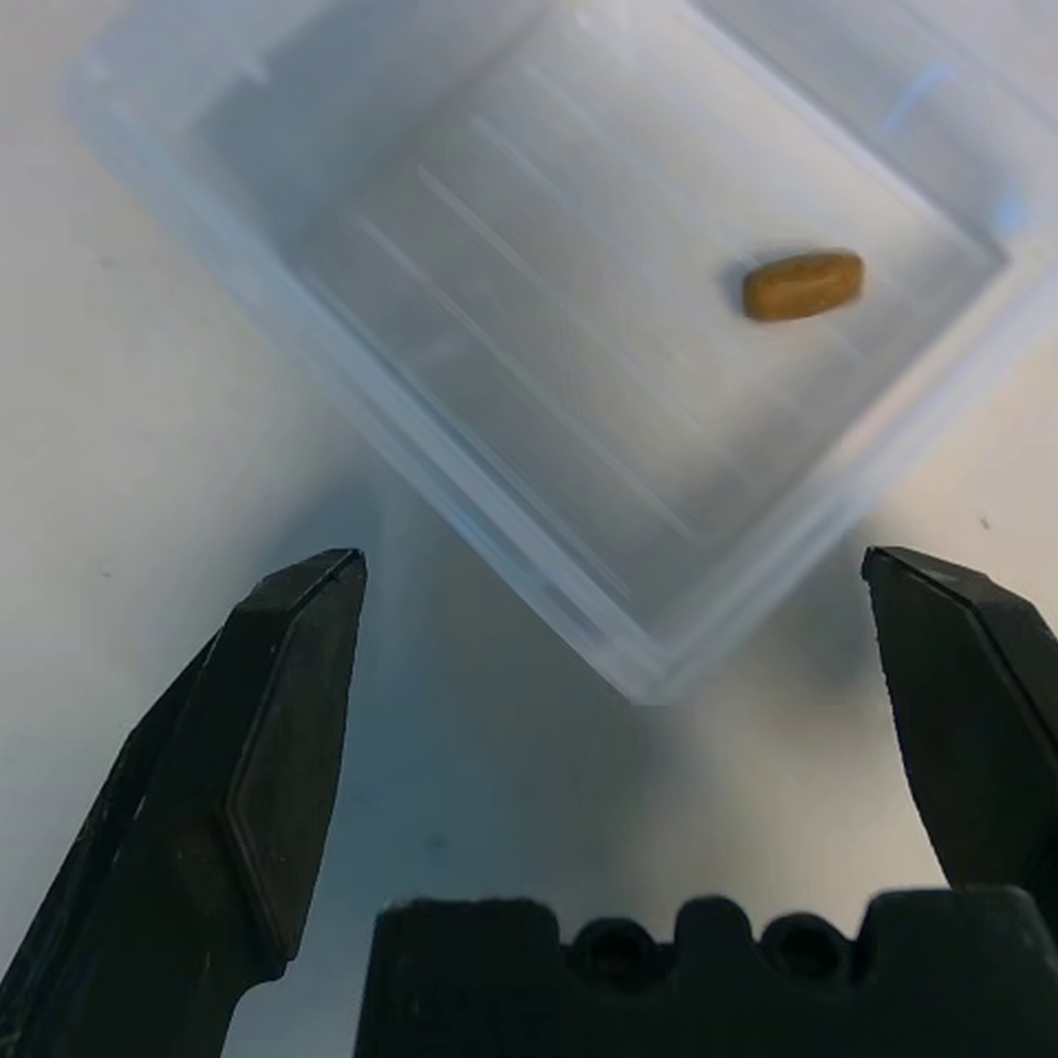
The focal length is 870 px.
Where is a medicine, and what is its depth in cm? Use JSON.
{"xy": [807, 285], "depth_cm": 14.2}
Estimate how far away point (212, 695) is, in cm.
9.0
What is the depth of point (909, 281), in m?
0.142
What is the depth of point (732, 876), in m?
0.127
